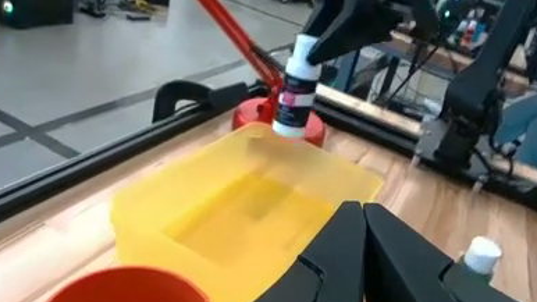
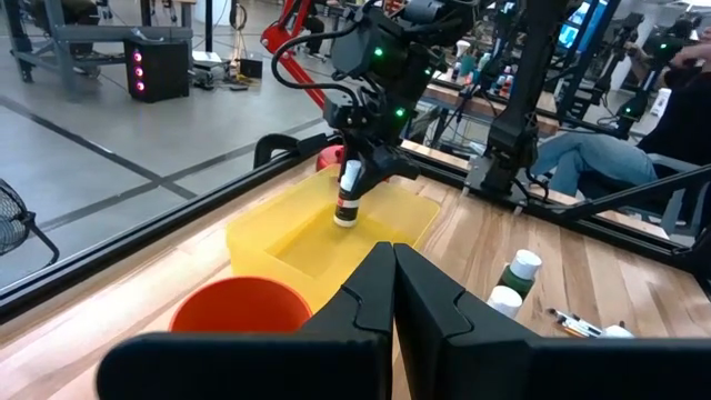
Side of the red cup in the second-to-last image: left.
